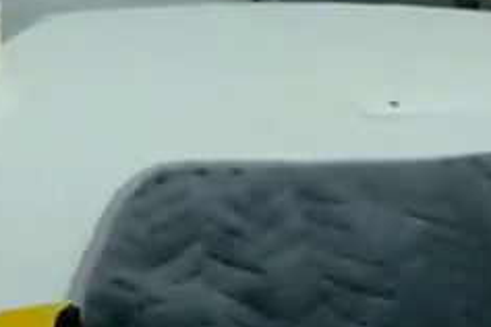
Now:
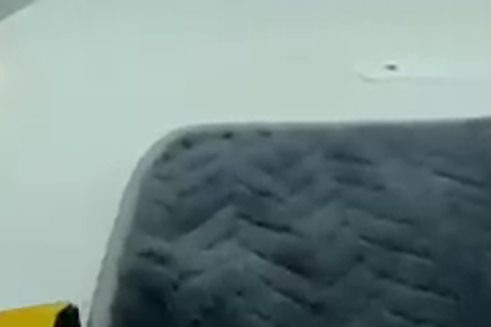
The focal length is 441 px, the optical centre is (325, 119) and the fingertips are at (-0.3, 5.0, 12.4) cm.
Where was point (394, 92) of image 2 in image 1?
[373, 128]
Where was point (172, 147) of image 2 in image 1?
[147, 183]
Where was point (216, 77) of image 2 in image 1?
[215, 109]
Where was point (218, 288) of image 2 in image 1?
[182, 317]
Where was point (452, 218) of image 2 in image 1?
[420, 259]
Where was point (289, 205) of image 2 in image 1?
[256, 245]
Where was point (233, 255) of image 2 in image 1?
[198, 293]
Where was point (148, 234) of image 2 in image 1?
[117, 264]
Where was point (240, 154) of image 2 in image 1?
[212, 192]
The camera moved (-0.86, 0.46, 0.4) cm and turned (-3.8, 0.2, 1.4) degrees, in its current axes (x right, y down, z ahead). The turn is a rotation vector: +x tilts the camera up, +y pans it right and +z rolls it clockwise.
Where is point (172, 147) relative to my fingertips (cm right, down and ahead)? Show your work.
Match in image 1: (147, 183)
Lens distortion: too large to triangulate
Estimated depth ≈ 21.8 cm
Right of the camera ≈ -7.9 cm
Down from the camera ≈ 1.5 cm
Offset = (right, down, depth) − fingertips = (-7.9, 1.5, 21.8) − (-0.3, 5.0, 12.4) = (-7.6, -3.5, 9.4) cm
Between the fingers? no
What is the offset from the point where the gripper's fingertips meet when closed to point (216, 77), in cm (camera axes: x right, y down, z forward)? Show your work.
Match in image 1: (215, 109)
Lens distortion: small
Corrected for the turn = (215, 109) rotated by (3.8, -0.2, -1.4) degrees = (212, 82)
Shift in y = 82 − 77 = 5 px, too small to triangulate
Estimated depth ≈ 34.2 cm
Right of the camera ≈ -8.7 cm
Down from the camera ≈ -3.3 cm
Offset = (right, down, depth) − fingertips = (-8.7, -3.3, 34.2) − (-0.3, 5.0, 12.4) = (-8.4, -8.3, 21.8) cm
Between the fingers? no
